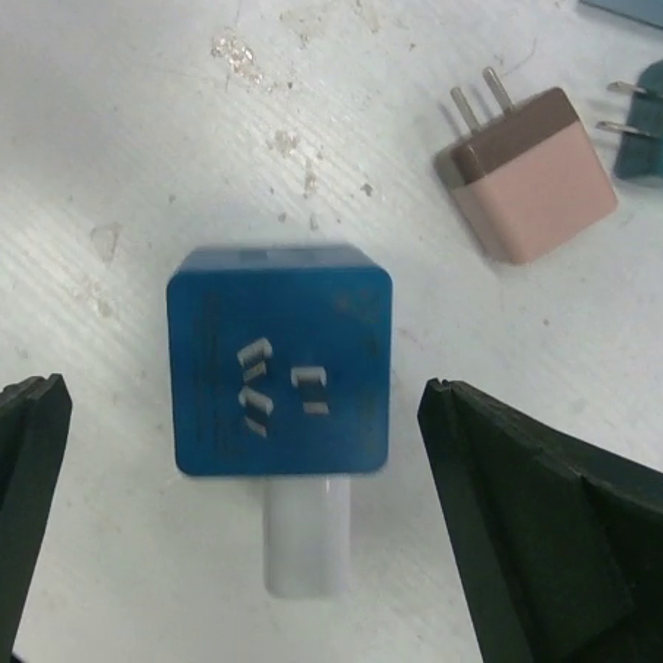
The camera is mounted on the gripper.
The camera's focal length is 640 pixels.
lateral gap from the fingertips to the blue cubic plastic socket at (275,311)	right: 0.8cm
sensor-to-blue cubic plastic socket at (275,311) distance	16.7cm
